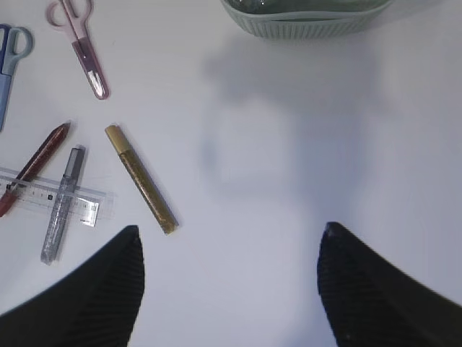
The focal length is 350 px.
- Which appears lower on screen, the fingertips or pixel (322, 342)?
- pixel (322, 342)
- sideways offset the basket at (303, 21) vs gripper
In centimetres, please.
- 6.3 centimetres right
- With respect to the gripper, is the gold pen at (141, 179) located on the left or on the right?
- left
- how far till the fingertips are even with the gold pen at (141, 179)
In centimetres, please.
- 23.4 centimetres
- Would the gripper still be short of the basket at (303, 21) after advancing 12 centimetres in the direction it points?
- yes
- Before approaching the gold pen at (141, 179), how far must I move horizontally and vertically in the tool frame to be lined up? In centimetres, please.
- 8.7 centimetres left, then 10.1 centimetres down
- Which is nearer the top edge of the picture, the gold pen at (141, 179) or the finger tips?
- the gold pen at (141, 179)
